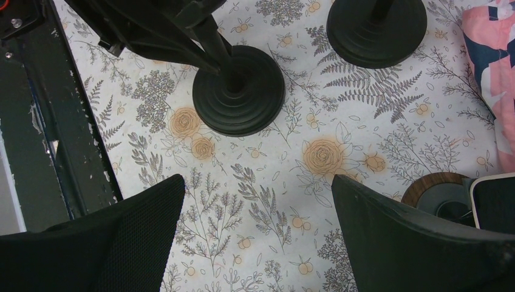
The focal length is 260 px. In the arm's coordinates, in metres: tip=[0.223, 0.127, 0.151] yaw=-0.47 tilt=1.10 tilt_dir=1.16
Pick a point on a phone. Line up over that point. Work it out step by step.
Phone: pixel (492, 188)
Where the gripper would land: (278, 194)
Gap right in the picture ≈ 0.166 m
Gap up in the picture ≈ -0.003 m
Picture right, in the arm's axes = (cos(yaw), sin(yaw)) = (cos(-0.47), sin(-0.47)) = (0.892, -0.453)
Picture up, in the arm's axes = (-sin(yaw), cos(yaw)) = (0.453, 0.892)
Move = gap right · picture right + gap up · picture up = 0.166 · (0.892, -0.453) + (-0.003) · (0.453, 0.892) = (0.147, -0.078) m
Goal = tip + move = (0.223, 0.127) + (0.147, -0.078) = (0.370, 0.049) m
Distance to move = √(0.147² + (-0.078)²) = 0.166 m
Lined up before the move (within 0.02 m)? 0.166 ≥ 0.02, so no
